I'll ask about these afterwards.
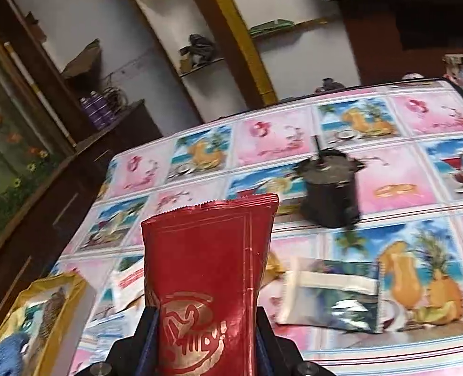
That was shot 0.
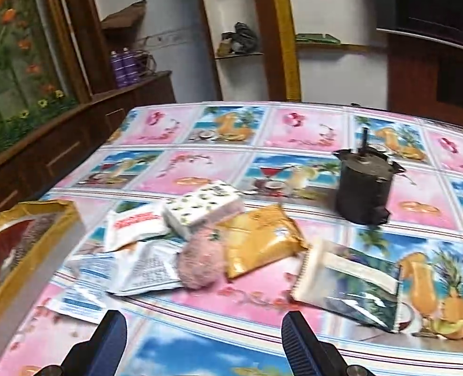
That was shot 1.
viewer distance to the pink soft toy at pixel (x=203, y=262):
21.5 cm
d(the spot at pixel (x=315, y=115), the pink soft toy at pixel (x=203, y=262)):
38.6 cm
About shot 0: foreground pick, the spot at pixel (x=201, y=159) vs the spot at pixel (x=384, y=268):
The spot at pixel (x=384, y=268)
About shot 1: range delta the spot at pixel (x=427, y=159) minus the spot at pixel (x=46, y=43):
-70.7 cm
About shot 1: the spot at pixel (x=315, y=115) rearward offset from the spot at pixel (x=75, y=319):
29.1 cm
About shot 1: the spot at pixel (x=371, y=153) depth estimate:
28.5 cm
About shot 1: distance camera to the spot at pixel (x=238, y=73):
152.1 cm
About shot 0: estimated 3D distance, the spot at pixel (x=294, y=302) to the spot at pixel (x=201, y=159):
35.3 cm
